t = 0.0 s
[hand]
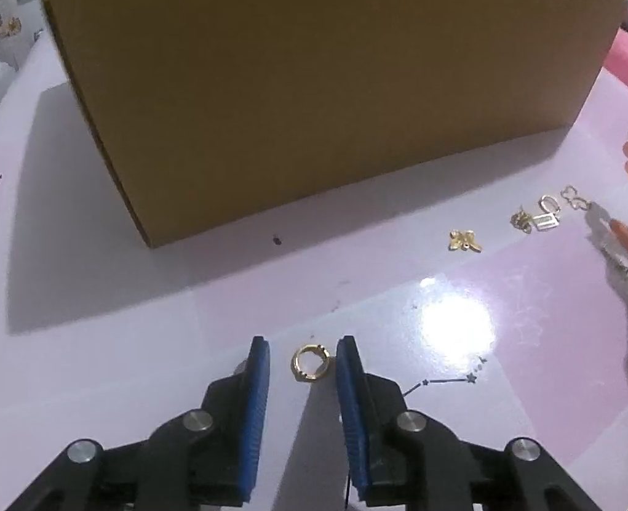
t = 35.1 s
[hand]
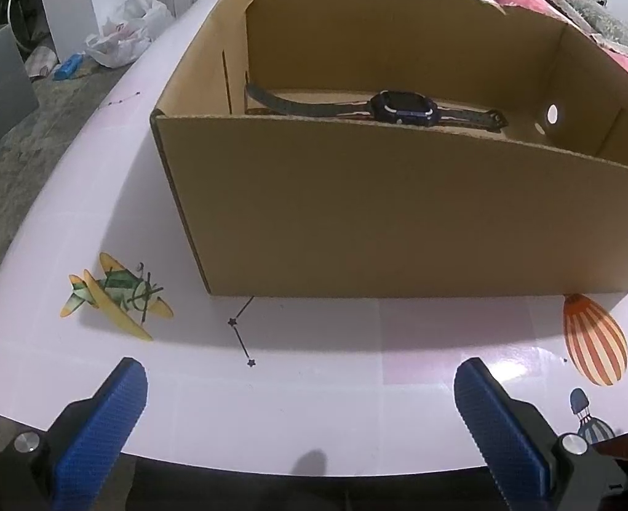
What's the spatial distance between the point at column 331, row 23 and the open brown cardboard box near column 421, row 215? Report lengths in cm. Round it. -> 22
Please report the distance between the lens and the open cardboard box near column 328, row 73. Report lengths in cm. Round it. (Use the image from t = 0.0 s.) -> 12
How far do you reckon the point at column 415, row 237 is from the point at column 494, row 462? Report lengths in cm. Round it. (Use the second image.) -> 10
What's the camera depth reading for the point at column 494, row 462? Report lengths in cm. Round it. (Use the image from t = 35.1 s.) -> 8
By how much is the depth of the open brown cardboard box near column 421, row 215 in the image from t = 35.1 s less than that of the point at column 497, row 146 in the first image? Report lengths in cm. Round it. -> 5
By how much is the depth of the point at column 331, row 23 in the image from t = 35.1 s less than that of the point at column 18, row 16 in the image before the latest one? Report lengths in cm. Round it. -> 77
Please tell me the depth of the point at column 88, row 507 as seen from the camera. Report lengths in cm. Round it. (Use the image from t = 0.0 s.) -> 5
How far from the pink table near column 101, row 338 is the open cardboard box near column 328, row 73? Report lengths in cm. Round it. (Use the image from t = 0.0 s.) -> 13
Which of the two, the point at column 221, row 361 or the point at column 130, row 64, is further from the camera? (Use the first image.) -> point at column 221, row 361
